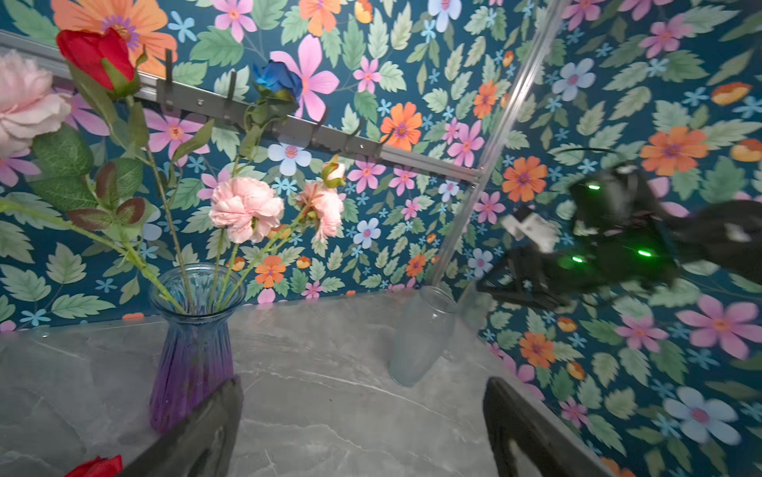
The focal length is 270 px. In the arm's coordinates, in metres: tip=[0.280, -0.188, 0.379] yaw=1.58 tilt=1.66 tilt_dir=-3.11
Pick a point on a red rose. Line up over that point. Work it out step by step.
Red rose: at (85, 48)
Going straight down, the gripper lands: below the image
Gap right in the image ≈ -0.302 m
Gap up in the image ≈ 0.240 m
Image right, in the arm's axes = (cos(yaw), sin(yaw)) = (cos(1.58), sin(1.58)) = (-0.009, 1.000)
Image up, in the arm's axes = (-sin(yaw), cos(yaw)) = (-1.000, -0.009)
Move = gap right × image right + gap up × image up = -0.302 × (-0.009, 1.000) + 0.240 × (-1.000, -0.009) = (-0.237, -0.304) m
Goal = tip + move = (0.280, -0.188) + (-0.237, -0.304) = (0.043, -0.492) m
Distance to move = √((-0.237)² + (-0.304)²) = 0.385 m
Lined up before moving (within 0.02 m)? 0.385 ≥ 0.02, so no
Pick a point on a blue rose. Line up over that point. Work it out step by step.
Blue rose: at (276, 78)
Going straight down, the gripper lands: below the image
Gap right in the image ≈ -0.151 m
Gap up in the image ≈ 0.337 m
Image right, in the arm's axes = (cos(yaw), sin(yaw)) = (cos(1.58), sin(1.58)) = (-0.009, 1.000)
Image up, in the arm's axes = (-sin(yaw), cos(yaw)) = (-1.000, -0.009)
Move = gap right × image right + gap up × image up = -0.151 × (-0.009, 1.000) + 0.337 × (-1.000, -0.009) = (-0.336, -0.154) m
Goal = tip + move = (0.280, -0.188) + (-0.336, -0.154) = (-0.056, -0.342) m
Distance to move = √((-0.336)² + (-0.154)²) = 0.370 m
Lined up before moving (within 0.02 m)? 0.370 ≥ 0.02, so no
